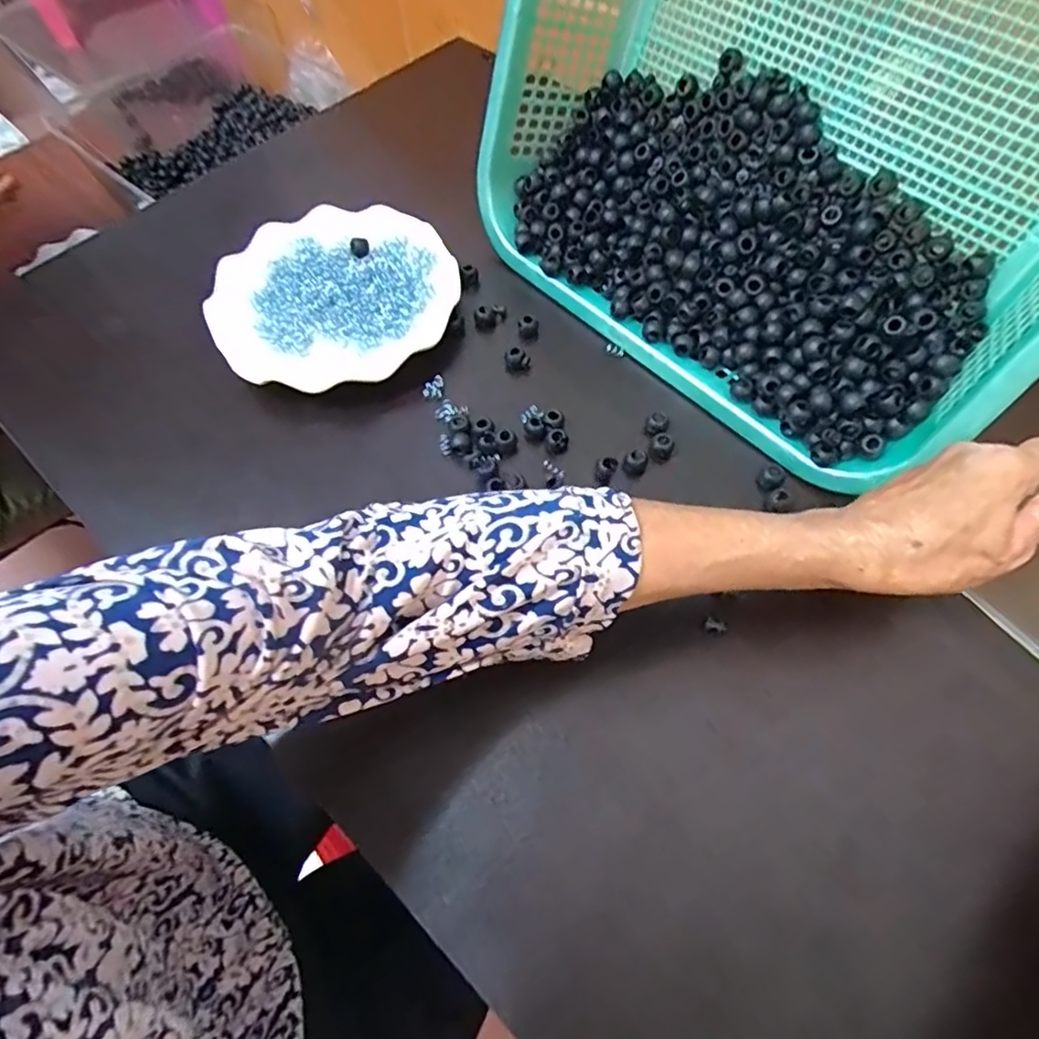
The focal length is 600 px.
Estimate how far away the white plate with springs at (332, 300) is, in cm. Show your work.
Endpoints: (204, 300), (460, 299)
Physical span ≈ 20.0 cm
Span in the image = √((460 − 204)² + (300 − 299)²) = 256 px
Distance from the camera = focal length × physical span / span in the image = 600 × 20.0 / 256 = 46.9 cm
